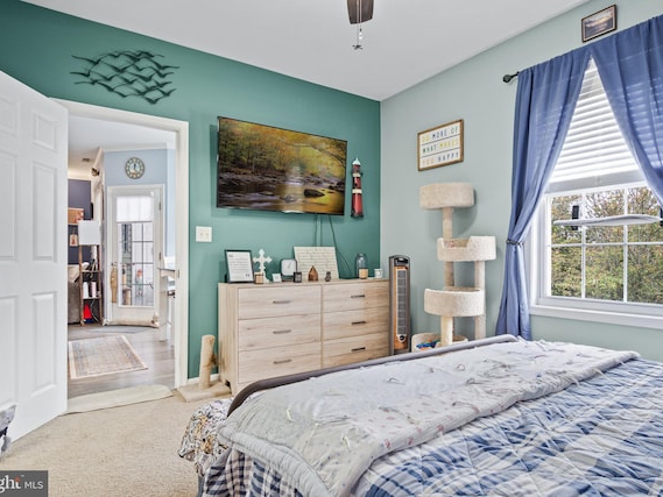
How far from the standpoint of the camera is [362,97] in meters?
4.31

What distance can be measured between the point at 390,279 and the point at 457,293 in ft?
2.56

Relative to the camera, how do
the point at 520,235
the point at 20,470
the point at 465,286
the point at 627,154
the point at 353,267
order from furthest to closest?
the point at 353,267, the point at 465,286, the point at 520,235, the point at 627,154, the point at 20,470

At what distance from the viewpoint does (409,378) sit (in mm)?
1313

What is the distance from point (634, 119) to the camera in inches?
90.8

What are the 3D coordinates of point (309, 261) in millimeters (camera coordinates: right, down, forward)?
(-208, 121, 3875)

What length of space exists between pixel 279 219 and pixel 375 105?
1720 millimetres

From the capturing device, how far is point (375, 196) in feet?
14.4

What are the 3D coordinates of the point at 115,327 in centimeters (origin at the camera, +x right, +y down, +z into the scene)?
(-323, 119, 619)

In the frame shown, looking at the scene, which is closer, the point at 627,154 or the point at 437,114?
the point at 627,154

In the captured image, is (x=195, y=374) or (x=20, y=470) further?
(x=195, y=374)

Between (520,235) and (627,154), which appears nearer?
(627,154)

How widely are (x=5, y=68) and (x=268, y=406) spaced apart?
2948 mm

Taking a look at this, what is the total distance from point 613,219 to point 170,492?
2.55m

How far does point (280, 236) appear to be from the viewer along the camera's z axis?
379 cm

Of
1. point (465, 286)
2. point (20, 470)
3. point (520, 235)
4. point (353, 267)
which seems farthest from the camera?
point (353, 267)

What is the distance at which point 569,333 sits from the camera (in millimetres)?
2716

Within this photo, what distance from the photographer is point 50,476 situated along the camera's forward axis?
6.63 ft

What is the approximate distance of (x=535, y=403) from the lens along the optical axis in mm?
1198

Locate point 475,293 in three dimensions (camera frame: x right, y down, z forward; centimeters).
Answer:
(105, 33, 294)

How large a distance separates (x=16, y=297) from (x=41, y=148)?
3.09 ft

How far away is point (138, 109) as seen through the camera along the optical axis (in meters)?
3.14

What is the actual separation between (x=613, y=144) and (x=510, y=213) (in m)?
0.76
